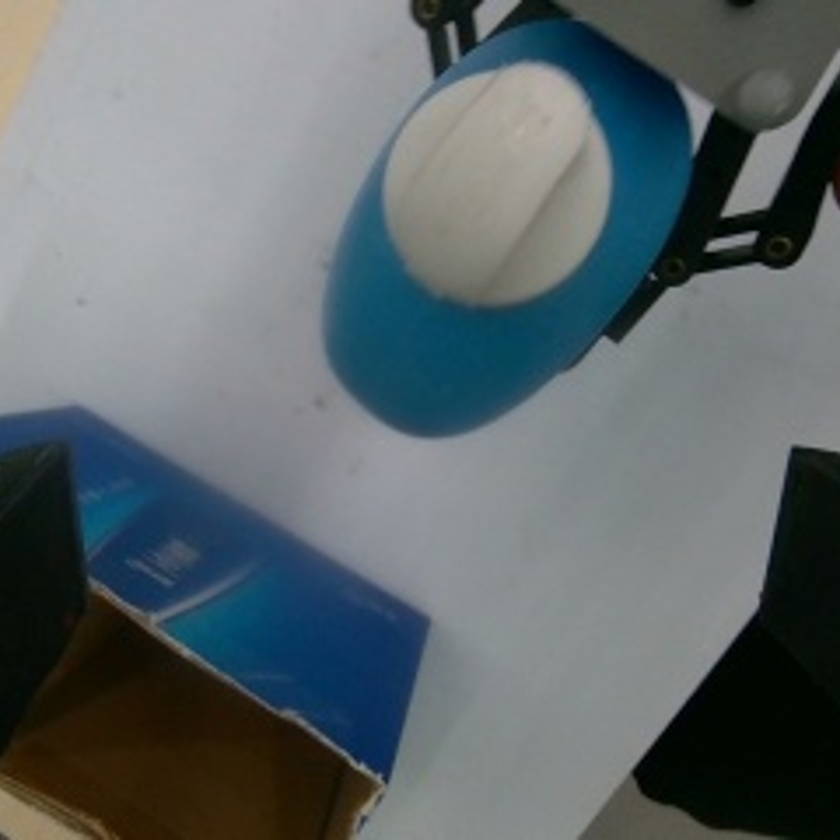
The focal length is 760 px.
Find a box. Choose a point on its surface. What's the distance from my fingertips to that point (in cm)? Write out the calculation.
Where the fingertips would meet: at (408, 471), depth ~ 11.4 cm
Box: at (211, 726), depth ~ 40.8 cm
Ahead = object depth - fingertip depth = 40.8 - 11.4 = 29.4 cm
Right of the fingertips ~ -8.1 cm
Down from the fingertips ~ 15.7 cm
Total distance = sqrt(ahead**2 + right**2 + down**2) = sqrt(29.4**2 + (-8.1)**2 + 15.7**2) = 34.3 cm
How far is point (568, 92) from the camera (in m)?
0.10
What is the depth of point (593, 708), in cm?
42.3
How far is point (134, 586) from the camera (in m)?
0.30
